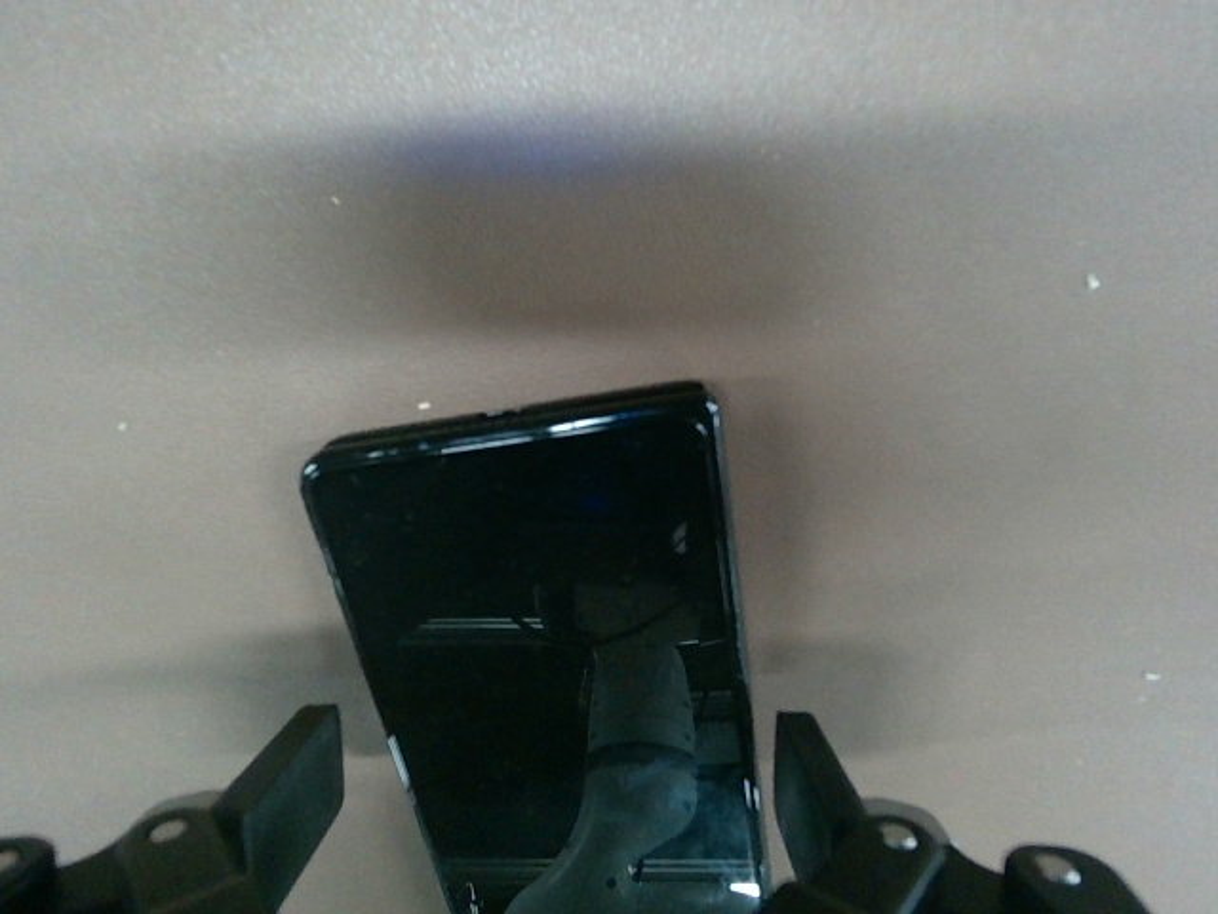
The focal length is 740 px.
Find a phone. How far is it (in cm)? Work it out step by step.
Location: (530, 562)
Edges: (370, 684), (740, 643)
Size in the image = √((740 − 370)² + (684 − 643)²) = 372 px
Real size ≈ 6.8 cm
Depth = focal length × real size ÷ size in the image = 740 × 6.8 ÷ 372 = 13.5 cm
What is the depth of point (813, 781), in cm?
12.0
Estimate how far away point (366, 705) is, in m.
0.15
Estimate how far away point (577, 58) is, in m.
0.10
